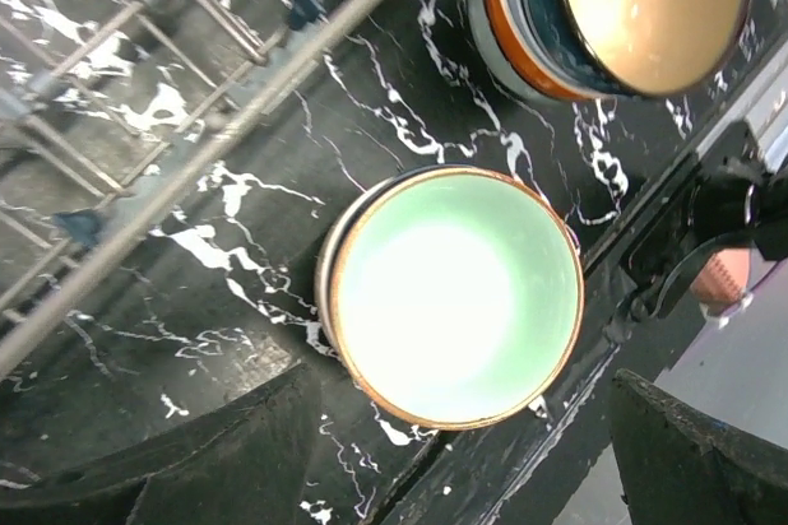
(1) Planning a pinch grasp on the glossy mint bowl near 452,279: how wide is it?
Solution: Best guess: 12.2 cm.
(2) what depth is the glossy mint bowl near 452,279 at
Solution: Maybe 27.8 cm.
